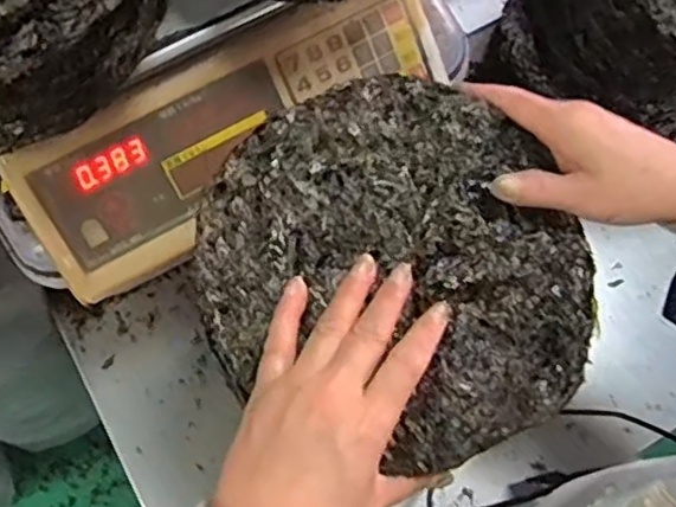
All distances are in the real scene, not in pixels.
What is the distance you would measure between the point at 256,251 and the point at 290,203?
0.101 feet

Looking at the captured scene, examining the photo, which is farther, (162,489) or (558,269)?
(162,489)

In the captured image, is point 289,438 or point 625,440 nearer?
point 289,438

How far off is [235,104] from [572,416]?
1.376ft

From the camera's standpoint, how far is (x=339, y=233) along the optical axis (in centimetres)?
38.1

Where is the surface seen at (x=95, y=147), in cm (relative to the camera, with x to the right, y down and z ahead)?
(-16.7, -7.3, 51.2)

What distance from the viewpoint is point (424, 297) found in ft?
1.207

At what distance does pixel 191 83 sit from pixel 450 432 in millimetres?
309

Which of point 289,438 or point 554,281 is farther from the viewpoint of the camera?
point 554,281

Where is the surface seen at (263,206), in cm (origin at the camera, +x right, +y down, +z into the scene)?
(-3.8, -2.4, 38.0)

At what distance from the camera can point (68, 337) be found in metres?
0.712

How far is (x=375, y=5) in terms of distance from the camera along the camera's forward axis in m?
0.547

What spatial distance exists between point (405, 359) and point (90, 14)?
0.685ft

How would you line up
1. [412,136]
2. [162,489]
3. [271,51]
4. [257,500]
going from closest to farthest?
[257,500] < [412,136] < [271,51] < [162,489]

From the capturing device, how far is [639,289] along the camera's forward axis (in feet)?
2.440

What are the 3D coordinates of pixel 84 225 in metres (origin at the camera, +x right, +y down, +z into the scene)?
(-0.177, -0.019, 0.522)

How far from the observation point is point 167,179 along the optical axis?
21.03 inches

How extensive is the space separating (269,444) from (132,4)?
9.19 inches

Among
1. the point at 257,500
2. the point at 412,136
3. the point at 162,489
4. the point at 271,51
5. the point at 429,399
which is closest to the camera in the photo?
the point at 257,500

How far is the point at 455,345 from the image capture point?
1.172ft

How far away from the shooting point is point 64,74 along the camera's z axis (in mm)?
378

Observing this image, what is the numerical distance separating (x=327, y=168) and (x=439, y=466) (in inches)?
6.21

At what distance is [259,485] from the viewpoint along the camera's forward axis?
11.92 inches
